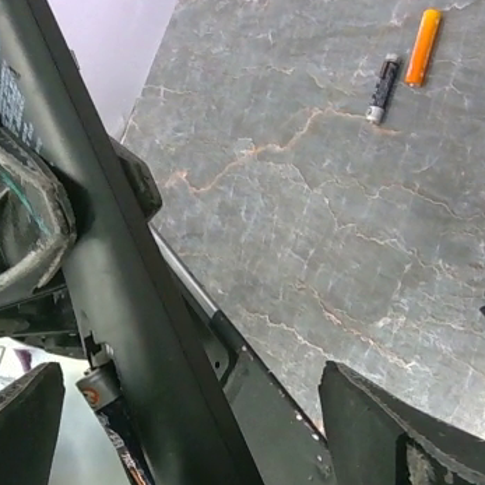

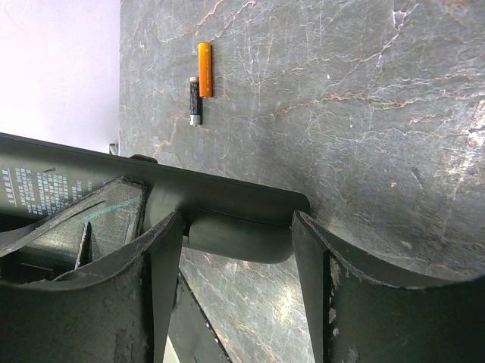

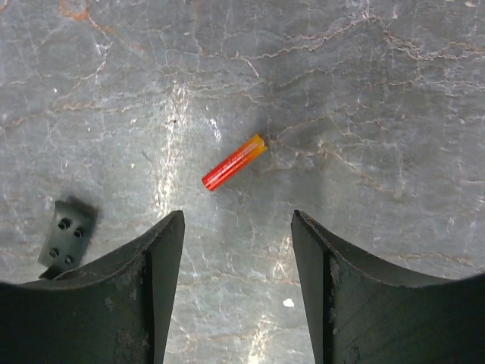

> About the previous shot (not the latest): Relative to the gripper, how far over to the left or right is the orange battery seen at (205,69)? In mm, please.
Looks like 25 mm to the left.
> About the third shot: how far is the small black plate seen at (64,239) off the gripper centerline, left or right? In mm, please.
Maybe 115 mm to the left.
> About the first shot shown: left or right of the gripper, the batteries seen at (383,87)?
The answer is right.
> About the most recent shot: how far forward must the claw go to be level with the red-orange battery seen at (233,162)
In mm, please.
Approximately 35 mm.
